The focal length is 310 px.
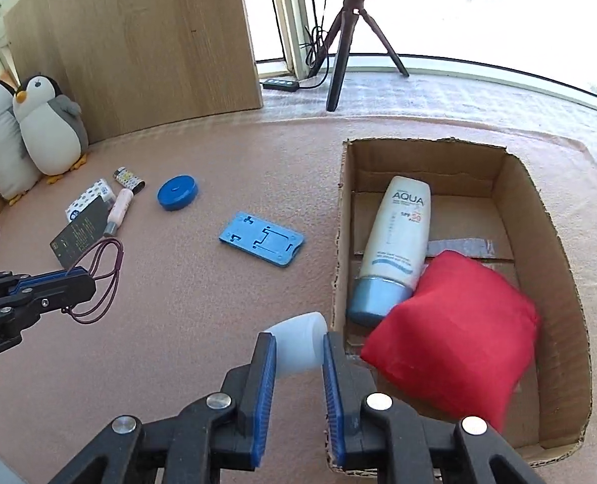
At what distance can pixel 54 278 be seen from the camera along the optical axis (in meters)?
0.137

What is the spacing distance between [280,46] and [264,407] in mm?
609

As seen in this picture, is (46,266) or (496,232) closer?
(496,232)

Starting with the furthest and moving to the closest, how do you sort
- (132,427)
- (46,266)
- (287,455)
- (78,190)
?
(78,190)
(46,266)
(287,455)
(132,427)

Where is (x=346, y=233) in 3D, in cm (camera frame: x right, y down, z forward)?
(3.6, -0.7, 23.4)

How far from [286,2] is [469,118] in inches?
13.26

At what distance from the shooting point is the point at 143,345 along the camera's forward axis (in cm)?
24.2

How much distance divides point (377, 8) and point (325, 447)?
0.640m

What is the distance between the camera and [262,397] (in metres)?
0.076

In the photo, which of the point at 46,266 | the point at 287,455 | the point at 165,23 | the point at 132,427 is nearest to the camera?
the point at 132,427

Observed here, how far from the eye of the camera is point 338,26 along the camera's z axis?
39.5cm

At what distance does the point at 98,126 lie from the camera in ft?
1.630

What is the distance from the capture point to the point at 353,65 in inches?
19.81

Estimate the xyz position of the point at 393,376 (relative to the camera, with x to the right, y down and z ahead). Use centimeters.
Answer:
(5.5, 7.7, 16.2)

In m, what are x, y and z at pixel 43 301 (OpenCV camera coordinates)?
(-0.124, 0.026, 0.112)

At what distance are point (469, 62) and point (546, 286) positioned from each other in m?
0.507

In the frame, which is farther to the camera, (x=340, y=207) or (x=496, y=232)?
(x=496, y=232)

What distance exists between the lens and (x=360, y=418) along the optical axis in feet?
0.231

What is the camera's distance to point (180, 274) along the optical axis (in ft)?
0.929

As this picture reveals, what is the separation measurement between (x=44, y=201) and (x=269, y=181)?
0.448m

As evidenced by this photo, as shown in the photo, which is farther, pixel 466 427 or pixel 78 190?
pixel 78 190

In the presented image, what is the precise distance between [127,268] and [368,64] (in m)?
0.514

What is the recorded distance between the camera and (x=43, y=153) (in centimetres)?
41.4
